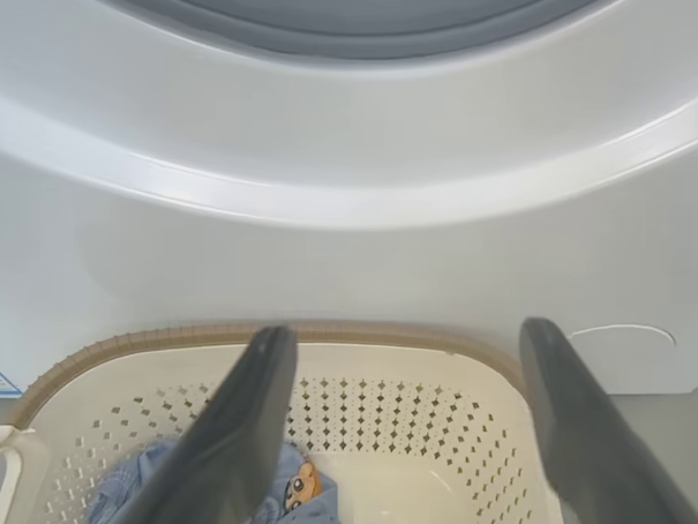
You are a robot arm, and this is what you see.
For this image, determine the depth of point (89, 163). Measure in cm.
25.6 centimetres
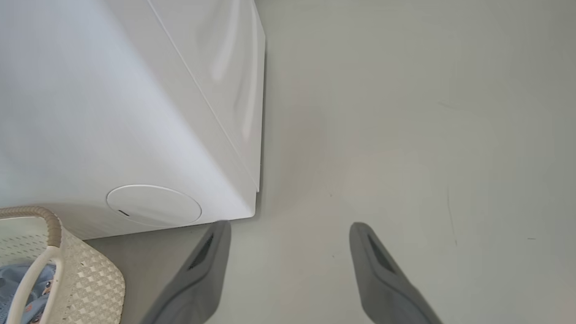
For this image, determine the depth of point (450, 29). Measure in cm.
50.9 centimetres
